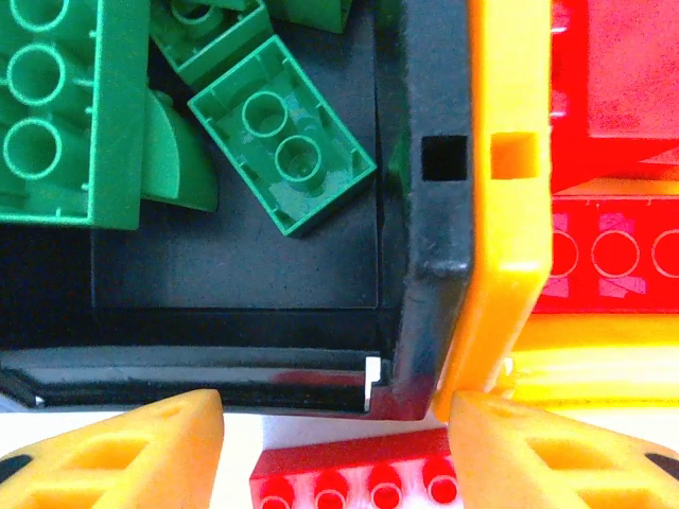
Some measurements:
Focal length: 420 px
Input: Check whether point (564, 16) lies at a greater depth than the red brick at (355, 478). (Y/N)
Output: N
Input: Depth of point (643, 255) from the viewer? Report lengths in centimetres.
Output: Approximately 10.6 centimetres.
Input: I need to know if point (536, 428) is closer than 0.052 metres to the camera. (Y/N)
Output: N
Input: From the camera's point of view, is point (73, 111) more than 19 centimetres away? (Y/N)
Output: N
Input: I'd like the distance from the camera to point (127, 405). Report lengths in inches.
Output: About 4.2 inches from the camera.
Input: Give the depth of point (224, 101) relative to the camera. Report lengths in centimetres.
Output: Close to 12.2 centimetres.
